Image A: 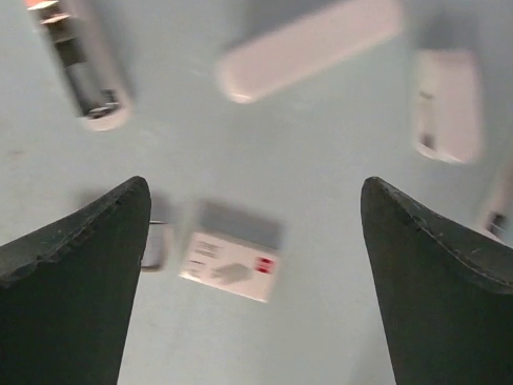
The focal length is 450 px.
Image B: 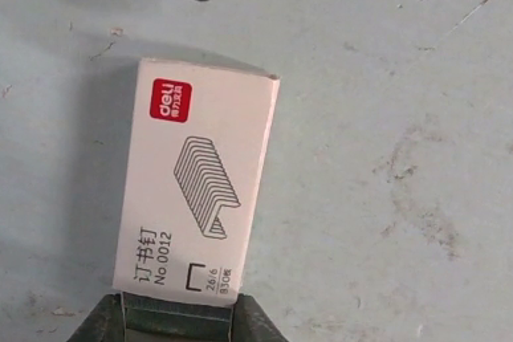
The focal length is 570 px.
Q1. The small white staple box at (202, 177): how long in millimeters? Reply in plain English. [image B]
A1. My estimate is 54 millimeters.

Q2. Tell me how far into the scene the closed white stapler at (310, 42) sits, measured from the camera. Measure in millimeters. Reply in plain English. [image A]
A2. That's 231 millimeters.

